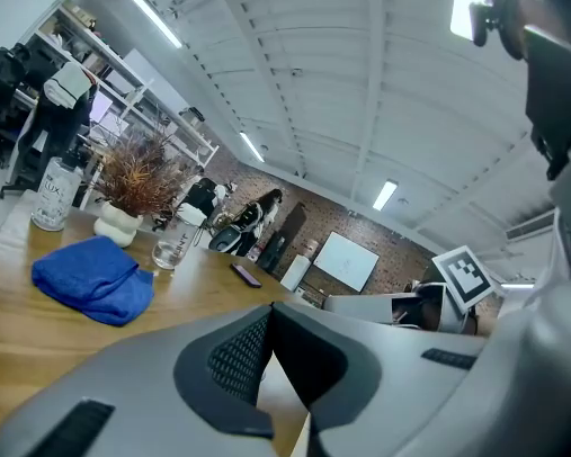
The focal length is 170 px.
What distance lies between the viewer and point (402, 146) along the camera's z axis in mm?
2049

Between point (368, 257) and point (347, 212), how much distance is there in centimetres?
116.2

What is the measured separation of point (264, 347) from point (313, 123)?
3149 millimetres

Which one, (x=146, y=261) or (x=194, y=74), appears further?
(x=194, y=74)

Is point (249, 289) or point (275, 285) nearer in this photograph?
point (249, 289)

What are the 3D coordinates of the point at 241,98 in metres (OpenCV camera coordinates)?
(-0.792, -2.496, 2.688)

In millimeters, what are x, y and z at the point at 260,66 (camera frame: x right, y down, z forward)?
(-277, -2146, 1712)

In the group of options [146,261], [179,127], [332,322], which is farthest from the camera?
[179,127]

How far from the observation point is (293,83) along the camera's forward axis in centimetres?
195.9

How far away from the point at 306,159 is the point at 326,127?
128.4 centimetres

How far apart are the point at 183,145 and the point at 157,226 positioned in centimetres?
178.1

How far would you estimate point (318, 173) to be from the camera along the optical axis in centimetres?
422.5

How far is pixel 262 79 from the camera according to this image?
1.890 meters

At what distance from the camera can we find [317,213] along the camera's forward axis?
13.556 ft

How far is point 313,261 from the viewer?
379.9 cm

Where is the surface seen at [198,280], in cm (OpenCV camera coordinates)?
(-22.5, 13.9, 40.1)

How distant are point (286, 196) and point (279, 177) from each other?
24.14 inches

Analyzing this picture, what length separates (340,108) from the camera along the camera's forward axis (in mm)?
2033

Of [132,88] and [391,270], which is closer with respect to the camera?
[132,88]

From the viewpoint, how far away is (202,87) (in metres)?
2.576

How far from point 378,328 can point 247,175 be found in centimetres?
514.4

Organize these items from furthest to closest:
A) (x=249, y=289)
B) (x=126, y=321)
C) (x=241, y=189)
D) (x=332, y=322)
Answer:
(x=241, y=189) → (x=249, y=289) → (x=126, y=321) → (x=332, y=322)

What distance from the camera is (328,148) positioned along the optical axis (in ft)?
9.895
